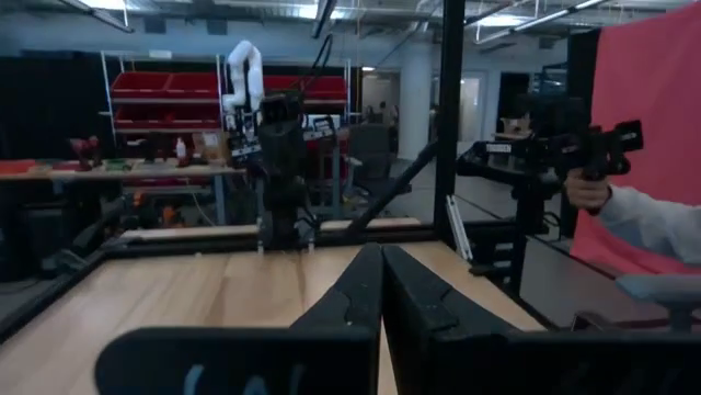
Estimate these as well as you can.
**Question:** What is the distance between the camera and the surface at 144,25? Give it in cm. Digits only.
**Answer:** 417.1

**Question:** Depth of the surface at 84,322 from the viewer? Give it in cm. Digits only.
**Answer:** 49.9

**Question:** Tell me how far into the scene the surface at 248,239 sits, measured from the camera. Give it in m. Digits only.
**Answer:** 0.813

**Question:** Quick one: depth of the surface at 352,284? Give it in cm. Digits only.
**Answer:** 7.6

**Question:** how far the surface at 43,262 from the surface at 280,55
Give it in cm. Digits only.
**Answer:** 321.9

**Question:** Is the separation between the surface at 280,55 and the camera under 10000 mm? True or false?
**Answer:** true

